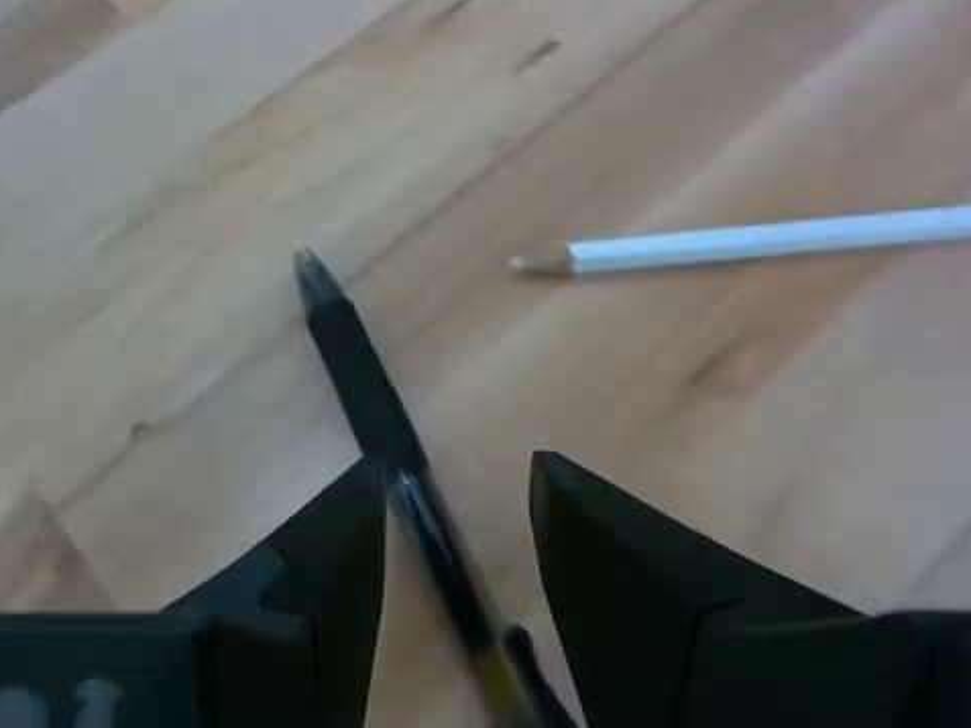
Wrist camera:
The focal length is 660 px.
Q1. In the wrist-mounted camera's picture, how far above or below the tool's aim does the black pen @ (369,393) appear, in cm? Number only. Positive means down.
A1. -0.5

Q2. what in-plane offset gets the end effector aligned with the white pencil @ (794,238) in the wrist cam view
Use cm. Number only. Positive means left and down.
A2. (-7.8, -3.3)

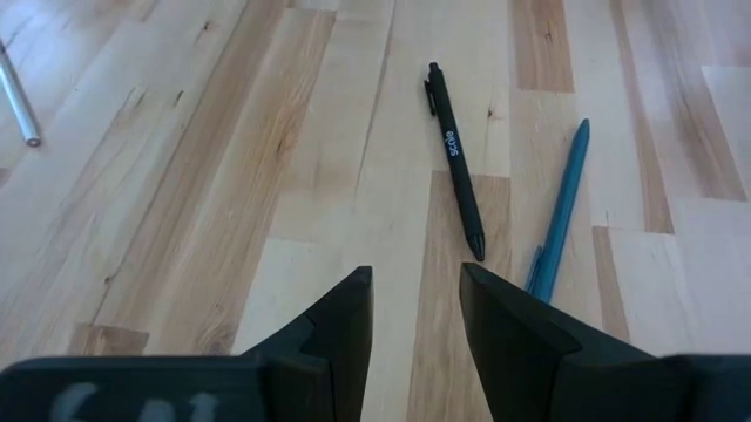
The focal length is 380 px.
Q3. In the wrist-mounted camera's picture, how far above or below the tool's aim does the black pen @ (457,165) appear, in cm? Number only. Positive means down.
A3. -0.6

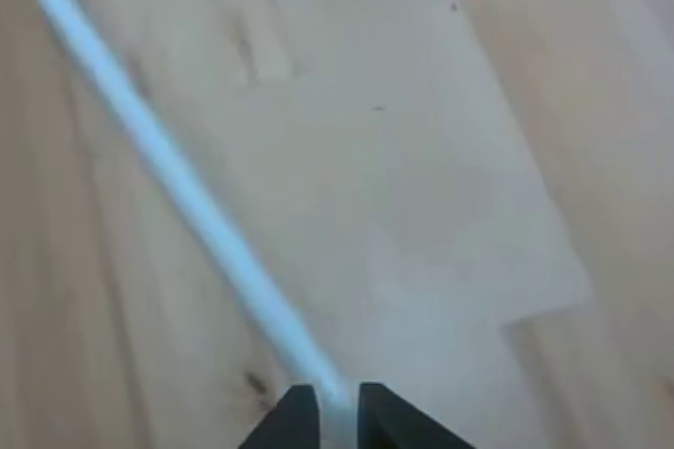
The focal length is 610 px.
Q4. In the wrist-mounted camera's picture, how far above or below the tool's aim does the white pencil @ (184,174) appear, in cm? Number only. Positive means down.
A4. -3.5

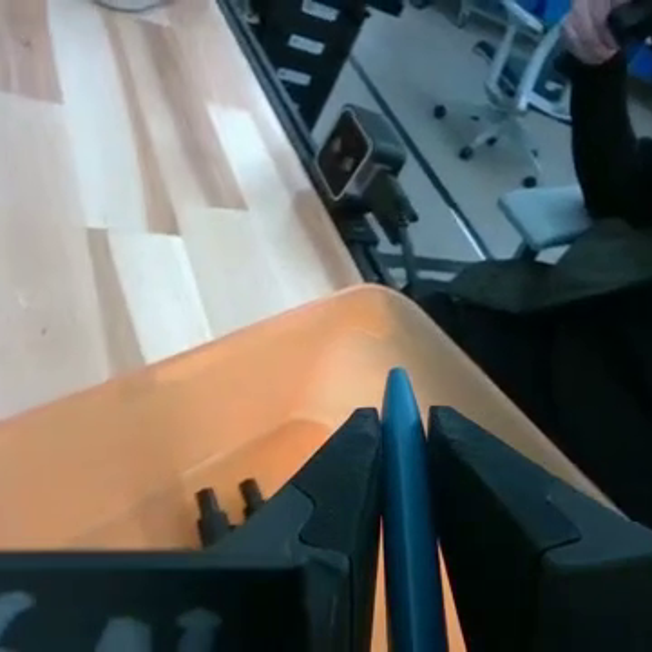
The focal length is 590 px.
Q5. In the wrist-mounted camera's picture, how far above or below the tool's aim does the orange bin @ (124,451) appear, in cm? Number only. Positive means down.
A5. +3.8

